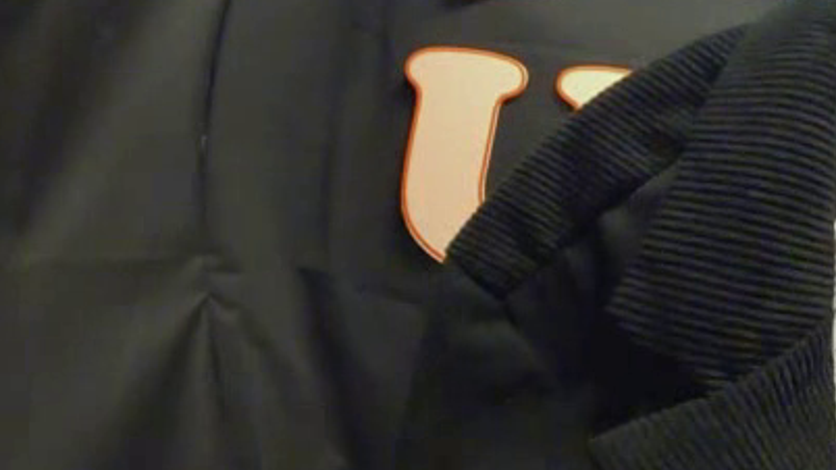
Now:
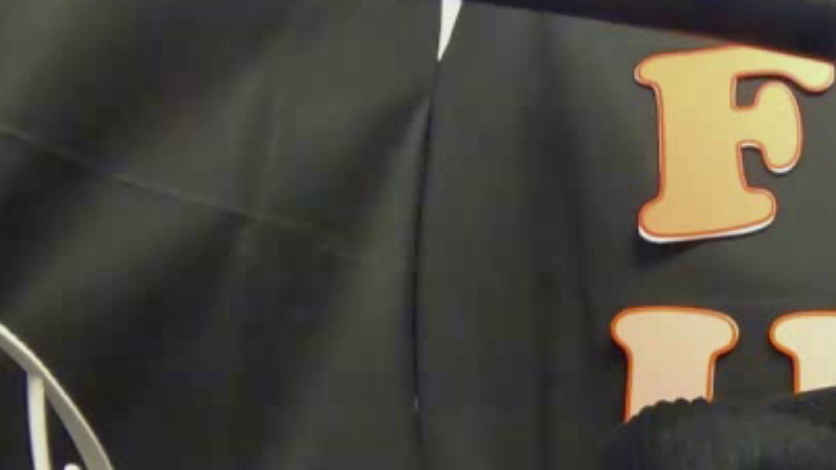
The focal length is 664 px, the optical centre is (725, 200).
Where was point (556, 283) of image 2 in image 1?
[361, 25]
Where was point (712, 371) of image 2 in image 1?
[496, 114]
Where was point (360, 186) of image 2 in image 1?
out of view
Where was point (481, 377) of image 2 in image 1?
[270, 117]
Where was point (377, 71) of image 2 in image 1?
out of view
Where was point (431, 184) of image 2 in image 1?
out of view
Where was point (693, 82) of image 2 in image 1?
out of view
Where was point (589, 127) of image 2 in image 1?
out of view
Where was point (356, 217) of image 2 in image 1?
out of view
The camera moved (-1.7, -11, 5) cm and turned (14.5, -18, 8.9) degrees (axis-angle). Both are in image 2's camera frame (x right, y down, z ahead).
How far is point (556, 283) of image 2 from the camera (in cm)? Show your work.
Match in image 1: (361, 25)
Lens distortion: too large to triangulate
Depth by eye ≈ 85.1 cm
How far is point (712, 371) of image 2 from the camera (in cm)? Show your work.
Match in image 1: (496, 114)
Lens distortion: too large to triangulate
Depth by eye ≈ 75.6 cm
